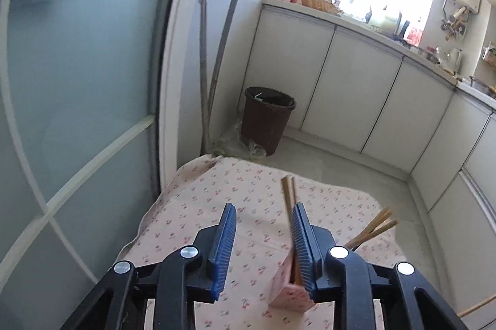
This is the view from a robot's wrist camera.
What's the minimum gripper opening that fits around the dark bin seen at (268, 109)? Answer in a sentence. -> Measured across, the dark bin seen at (268, 109) comes to 216 millimeters.
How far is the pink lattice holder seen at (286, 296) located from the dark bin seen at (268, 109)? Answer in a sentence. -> The vector from the pink lattice holder seen at (286, 296) to the dark bin seen at (268, 109) has a length of 822 millimeters.
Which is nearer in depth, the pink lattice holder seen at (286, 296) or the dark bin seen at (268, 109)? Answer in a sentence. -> Measured from the camera, the closer of the pink lattice holder seen at (286, 296) and the dark bin seen at (268, 109) is the pink lattice holder.
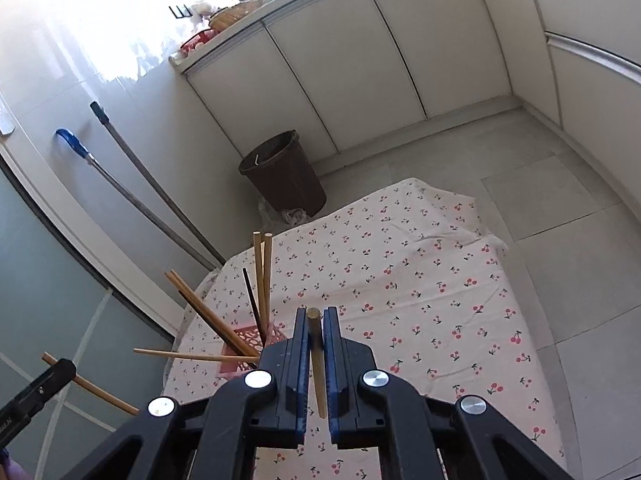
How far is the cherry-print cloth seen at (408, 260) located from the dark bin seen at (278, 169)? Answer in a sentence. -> The vector from the cherry-print cloth seen at (408, 260) to the dark bin seen at (278, 169) has a length of 720 millimeters.
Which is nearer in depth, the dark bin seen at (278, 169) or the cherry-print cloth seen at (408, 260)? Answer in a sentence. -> Measured from the camera, the closer of the dark bin seen at (278, 169) and the cherry-print cloth seen at (408, 260) is the cherry-print cloth.
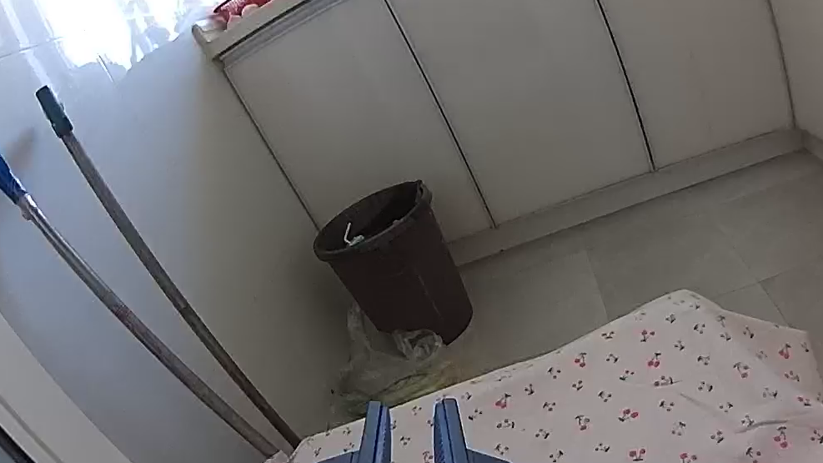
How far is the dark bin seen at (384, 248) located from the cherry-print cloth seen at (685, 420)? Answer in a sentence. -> The vector from the dark bin seen at (384, 248) to the cherry-print cloth seen at (685, 420) has a length of 651 millimeters.
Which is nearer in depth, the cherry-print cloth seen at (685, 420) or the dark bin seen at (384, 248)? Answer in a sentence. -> Measured from the camera, the closer of the cherry-print cloth seen at (685, 420) and the dark bin seen at (384, 248) is the cherry-print cloth.
